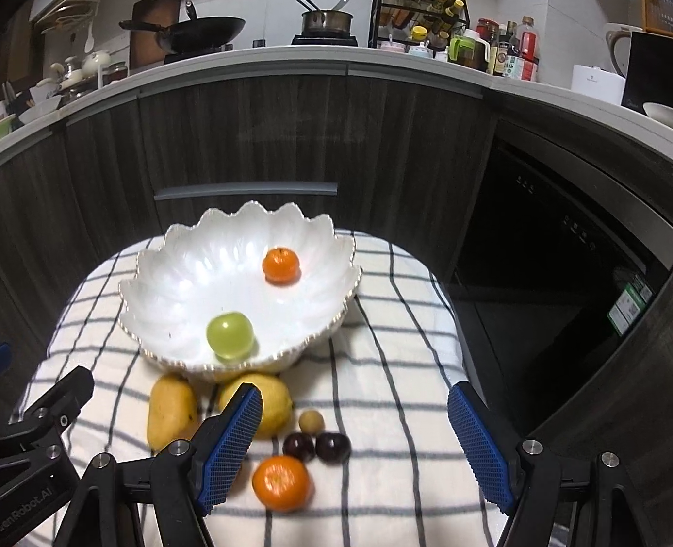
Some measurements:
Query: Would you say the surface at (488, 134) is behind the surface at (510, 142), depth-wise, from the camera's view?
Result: yes
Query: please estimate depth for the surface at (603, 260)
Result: 32.0 centimetres
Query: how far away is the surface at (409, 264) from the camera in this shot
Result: 44.5 centimetres
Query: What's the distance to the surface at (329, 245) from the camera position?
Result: 38.6 centimetres
